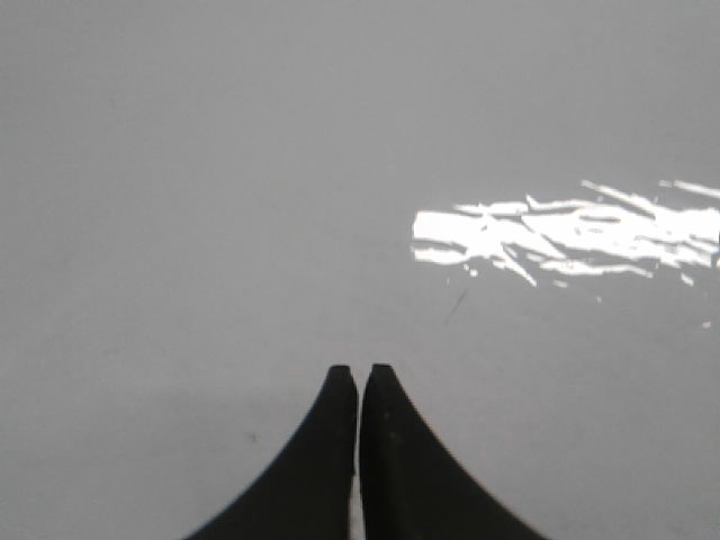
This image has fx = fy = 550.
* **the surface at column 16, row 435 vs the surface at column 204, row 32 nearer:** surface at column 16, row 435
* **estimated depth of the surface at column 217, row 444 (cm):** 18.9
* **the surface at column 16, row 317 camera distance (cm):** 20.8
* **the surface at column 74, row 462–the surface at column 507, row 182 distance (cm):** 18.4
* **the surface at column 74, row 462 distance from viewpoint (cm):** 18.9
